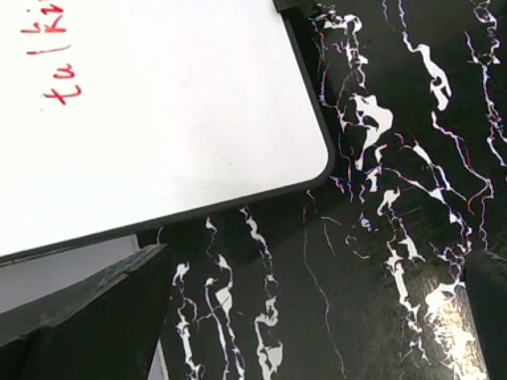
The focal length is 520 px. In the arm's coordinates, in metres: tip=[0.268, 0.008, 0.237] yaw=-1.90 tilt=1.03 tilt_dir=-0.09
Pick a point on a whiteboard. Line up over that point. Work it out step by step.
Whiteboard: at (101, 76)
Going straight down, the gripper lands at: (442, 254)
Error right in the picture ≈ -0.205 m
Error up in the picture ≈ 0.116 m
Picture right, in the arm's axes = (cos(yaw), sin(yaw)) = (cos(-1.90), sin(-1.90)) = (-0.323, -0.946)
Picture up, in the arm's axes = (-sin(yaw), cos(yaw)) = (0.946, -0.323)
Move = error right × picture right + error up × picture up = -0.205 × (-0.323, -0.946) + 0.116 × (0.946, -0.323) = (0.176, 0.156) m
Target = tip + move = (0.268, 0.008) + (0.176, 0.156) = (0.444, 0.164) m
Length of the move = √(0.176² + 0.156²) = 0.235 m
Already lined up (within 0.02 m)? 0.235 ≥ 0.02, so no
